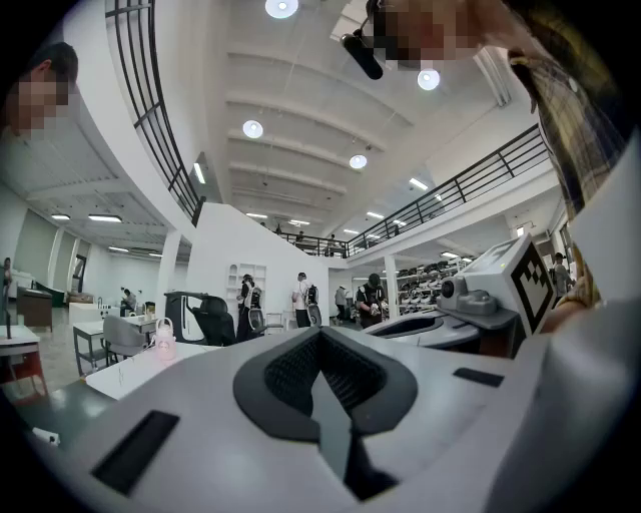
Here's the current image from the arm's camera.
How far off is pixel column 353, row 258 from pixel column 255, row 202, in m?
Approximately 5.495 m.
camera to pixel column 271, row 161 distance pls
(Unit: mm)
It's roughly 5239 mm from the lens.
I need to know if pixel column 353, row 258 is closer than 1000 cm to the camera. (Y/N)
Y
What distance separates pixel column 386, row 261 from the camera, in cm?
Estimated at 460.6 cm.
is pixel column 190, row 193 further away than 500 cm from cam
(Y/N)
N
